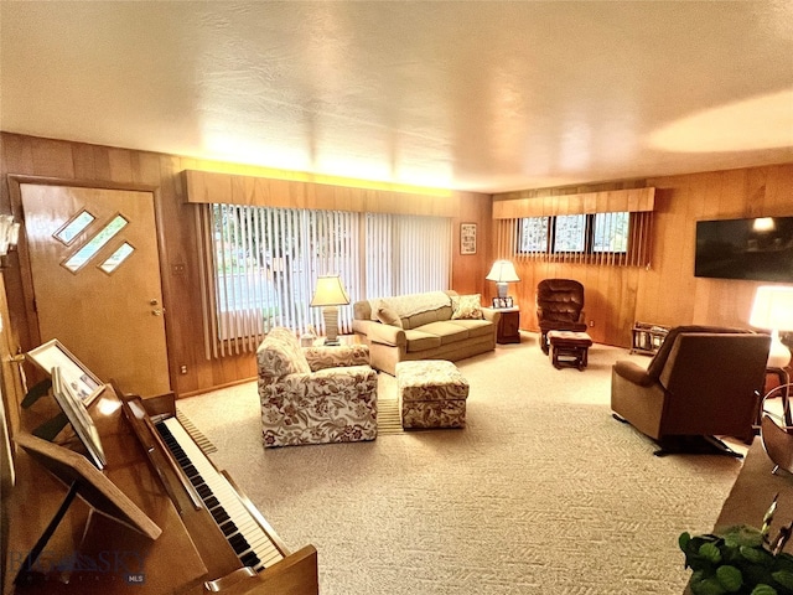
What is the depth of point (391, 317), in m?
4.742
